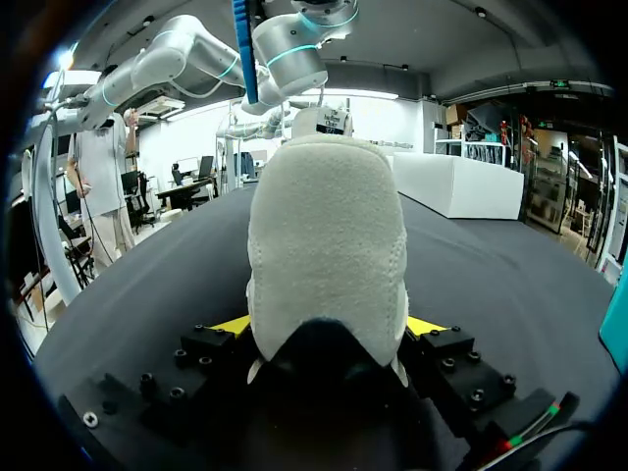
The camera sees the point at (394, 268) at a depth of 6.8 cm.
Relative to the camera, the point at (431, 275) sits at a depth of 20.8 cm.
Of the point at (301, 231) and the point at (232, 153), the camera is farther from the point at (232, 153).
